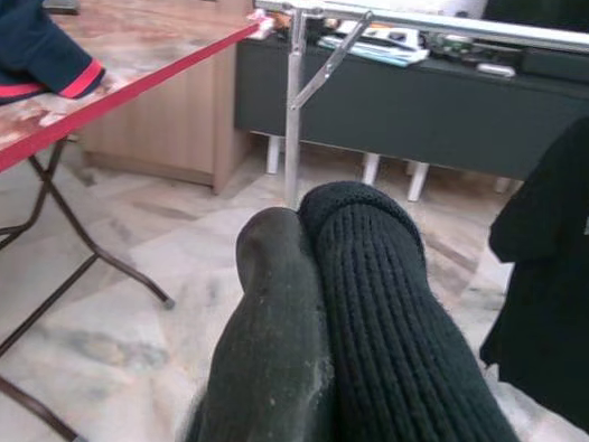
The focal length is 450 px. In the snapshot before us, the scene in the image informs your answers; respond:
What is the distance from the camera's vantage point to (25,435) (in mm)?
835

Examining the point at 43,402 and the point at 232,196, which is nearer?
the point at 43,402

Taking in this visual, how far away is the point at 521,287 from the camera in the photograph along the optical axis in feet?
2.733

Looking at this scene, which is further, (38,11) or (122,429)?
(122,429)

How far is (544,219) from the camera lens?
741mm

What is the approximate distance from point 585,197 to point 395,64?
2.818ft

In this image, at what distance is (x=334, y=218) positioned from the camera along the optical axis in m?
0.089

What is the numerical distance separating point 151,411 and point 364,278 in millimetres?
974

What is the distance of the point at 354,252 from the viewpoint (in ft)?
0.247

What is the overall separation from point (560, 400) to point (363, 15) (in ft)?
2.519

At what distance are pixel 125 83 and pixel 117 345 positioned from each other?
743 millimetres

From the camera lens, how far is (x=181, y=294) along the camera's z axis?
118.9 centimetres

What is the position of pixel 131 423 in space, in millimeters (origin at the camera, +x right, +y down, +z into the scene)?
(-327, 407, 883)

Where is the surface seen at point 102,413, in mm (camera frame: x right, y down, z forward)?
(-390, 391, 891)

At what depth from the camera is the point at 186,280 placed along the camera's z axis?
4.053 ft

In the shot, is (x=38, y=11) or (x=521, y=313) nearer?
(x=38, y=11)

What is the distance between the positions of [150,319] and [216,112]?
0.701 m

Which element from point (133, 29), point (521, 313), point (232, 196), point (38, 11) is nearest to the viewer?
point (38, 11)

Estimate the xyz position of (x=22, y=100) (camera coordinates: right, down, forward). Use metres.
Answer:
(-0.253, -0.113, 0.405)

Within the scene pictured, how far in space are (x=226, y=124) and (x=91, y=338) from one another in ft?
2.733

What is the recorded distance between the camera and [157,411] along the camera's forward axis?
2.994 ft

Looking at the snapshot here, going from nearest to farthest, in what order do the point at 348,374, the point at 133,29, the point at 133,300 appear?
1. the point at 348,374
2. the point at 133,29
3. the point at 133,300

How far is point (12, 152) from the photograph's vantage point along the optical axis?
34.7 cm
